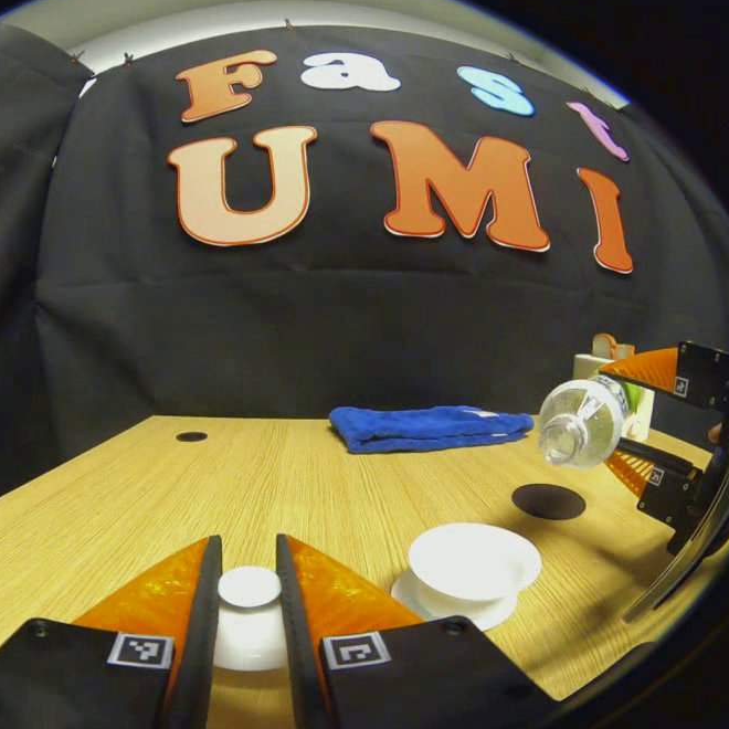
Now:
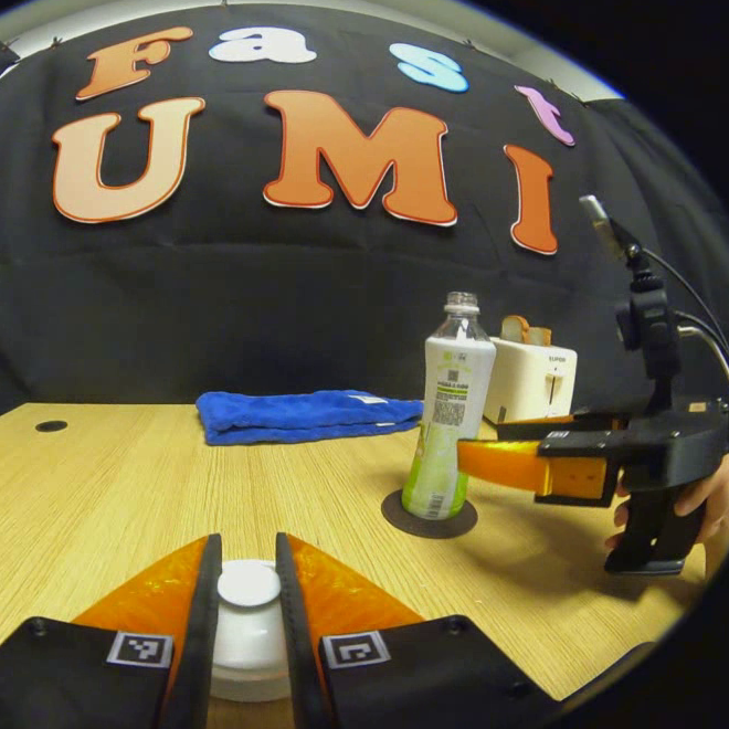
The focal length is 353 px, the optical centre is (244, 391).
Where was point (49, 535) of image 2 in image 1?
[235, 534]
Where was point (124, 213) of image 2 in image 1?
[256, 238]
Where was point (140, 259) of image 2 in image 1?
[275, 281]
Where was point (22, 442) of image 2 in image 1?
[169, 449]
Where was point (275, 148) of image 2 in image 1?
[388, 179]
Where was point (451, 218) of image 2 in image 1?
[544, 244]
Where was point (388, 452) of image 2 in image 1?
[506, 459]
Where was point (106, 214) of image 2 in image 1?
[238, 238]
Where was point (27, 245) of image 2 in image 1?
[157, 264]
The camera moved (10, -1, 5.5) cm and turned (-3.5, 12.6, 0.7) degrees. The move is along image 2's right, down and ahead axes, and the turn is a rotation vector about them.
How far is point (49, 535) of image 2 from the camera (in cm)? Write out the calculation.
Match in image 1: (235, 534)
Lens distortion: too large to triangulate
Depth ≈ 26.0 cm
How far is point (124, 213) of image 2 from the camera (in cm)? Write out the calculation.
Match in image 1: (256, 238)
Lens distortion: too large to triangulate
Depth ≈ 53.8 cm
